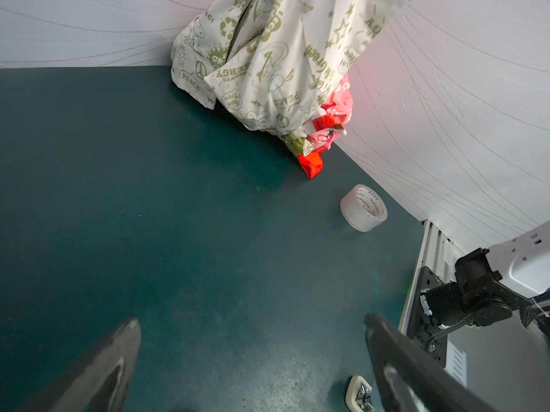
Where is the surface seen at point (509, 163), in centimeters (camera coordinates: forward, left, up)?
(58.8, -53.9, 9.4)

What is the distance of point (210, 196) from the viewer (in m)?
0.38

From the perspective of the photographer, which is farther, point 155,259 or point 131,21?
point 131,21

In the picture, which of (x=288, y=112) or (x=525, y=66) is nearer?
(x=288, y=112)

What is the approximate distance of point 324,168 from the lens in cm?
61.7

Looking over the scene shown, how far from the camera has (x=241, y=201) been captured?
0.41 meters

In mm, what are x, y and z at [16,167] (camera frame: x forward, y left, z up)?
(252, 318, 44)

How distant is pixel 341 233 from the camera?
507 mm

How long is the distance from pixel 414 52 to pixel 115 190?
26.72 inches

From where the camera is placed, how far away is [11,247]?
215 millimetres

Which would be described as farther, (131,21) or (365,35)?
(131,21)

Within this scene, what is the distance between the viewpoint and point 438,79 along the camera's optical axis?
1.860ft

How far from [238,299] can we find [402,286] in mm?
376

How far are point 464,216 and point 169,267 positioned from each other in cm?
76.1

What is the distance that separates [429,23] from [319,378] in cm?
68.3

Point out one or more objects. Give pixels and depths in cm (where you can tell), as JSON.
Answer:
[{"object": "red cloth", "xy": [311, 165], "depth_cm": 54.2}, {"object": "clear tape roll", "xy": [363, 208]}]

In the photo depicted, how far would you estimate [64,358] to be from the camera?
199mm

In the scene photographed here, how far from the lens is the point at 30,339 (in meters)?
0.19
